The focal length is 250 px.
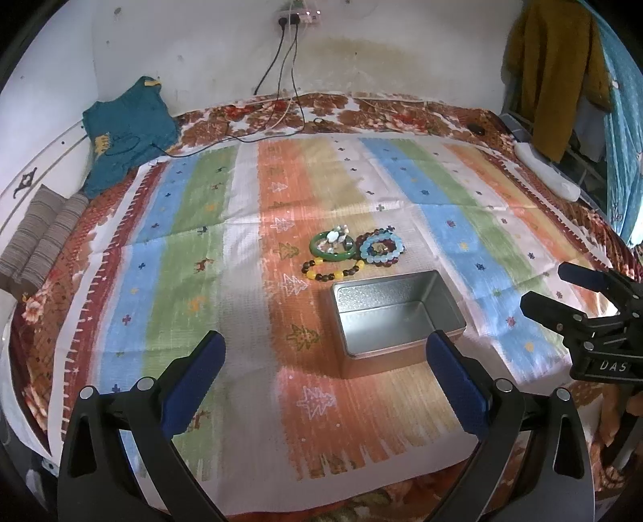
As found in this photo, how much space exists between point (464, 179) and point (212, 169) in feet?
2.308

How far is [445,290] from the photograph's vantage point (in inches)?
10.91

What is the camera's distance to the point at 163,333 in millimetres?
278

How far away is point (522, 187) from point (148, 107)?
1.503 meters

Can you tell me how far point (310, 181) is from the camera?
1.750ft

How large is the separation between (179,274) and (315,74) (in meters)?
0.984

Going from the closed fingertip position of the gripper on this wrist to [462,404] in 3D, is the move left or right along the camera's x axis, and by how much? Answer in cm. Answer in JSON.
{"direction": "right", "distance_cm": 5.0}

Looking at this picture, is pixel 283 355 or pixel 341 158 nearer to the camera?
pixel 283 355

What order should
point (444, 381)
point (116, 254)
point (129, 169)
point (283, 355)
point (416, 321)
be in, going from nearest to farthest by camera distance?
point (444, 381) < point (283, 355) < point (416, 321) < point (116, 254) < point (129, 169)

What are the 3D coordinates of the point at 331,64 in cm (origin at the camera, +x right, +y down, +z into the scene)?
(2.3, -85.9, 80.5)

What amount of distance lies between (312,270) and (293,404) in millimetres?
197

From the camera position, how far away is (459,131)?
865 mm

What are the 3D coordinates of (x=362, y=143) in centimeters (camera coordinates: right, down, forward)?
(11.3, -38.0, 70.0)

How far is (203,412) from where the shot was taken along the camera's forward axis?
0.217m

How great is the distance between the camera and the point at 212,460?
0.575 feet

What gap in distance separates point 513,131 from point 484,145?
332 millimetres

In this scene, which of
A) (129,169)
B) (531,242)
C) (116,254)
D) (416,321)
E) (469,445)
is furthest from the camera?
(129,169)

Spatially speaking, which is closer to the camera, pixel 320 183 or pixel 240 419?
pixel 240 419

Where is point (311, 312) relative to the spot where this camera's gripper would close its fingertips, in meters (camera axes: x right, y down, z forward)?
(-0.019, 0.028, 0.193)

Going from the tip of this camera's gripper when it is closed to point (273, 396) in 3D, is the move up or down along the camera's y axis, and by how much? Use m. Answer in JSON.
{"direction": "down", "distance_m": 0.108}

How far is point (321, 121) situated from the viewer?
31.43 inches

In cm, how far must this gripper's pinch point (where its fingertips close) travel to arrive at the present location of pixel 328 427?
15.9

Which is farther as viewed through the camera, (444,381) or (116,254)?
(116,254)

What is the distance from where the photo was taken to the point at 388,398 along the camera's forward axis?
24.2 centimetres

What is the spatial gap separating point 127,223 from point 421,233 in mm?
641

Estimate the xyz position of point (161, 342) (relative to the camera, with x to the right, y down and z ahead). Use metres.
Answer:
(-0.222, 0.105, 0.269)

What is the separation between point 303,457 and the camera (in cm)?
18.6
